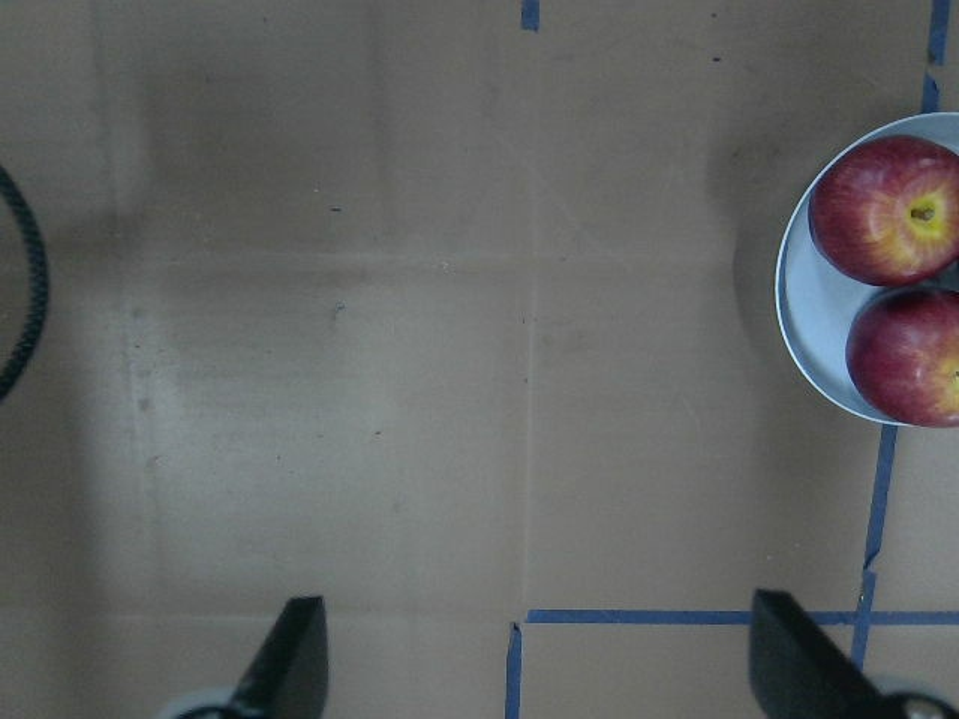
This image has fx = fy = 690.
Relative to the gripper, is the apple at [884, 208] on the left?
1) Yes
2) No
2
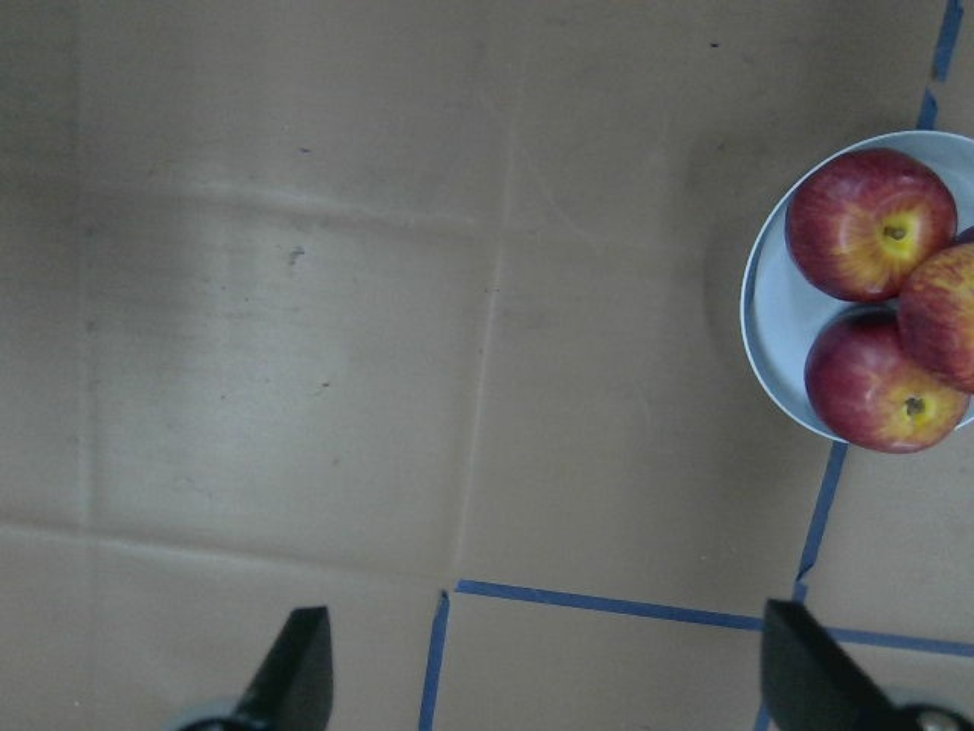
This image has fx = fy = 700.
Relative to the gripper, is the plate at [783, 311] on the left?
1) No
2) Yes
1
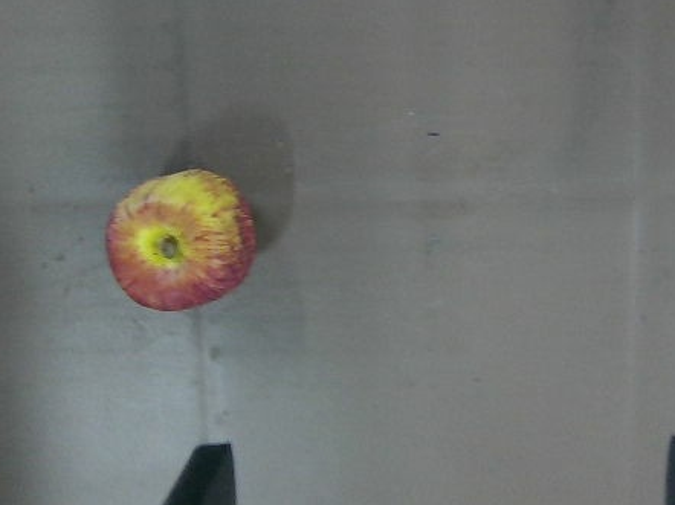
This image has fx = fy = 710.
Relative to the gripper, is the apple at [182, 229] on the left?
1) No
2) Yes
2
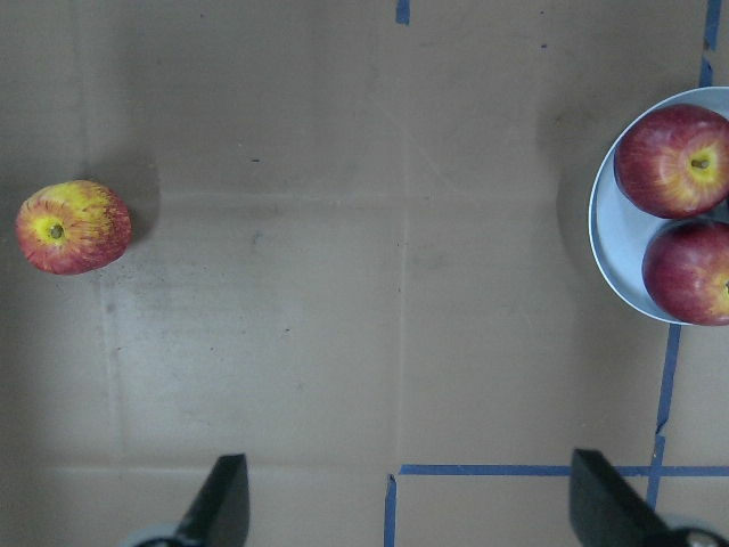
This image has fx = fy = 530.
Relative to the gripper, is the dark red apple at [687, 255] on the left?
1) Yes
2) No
2
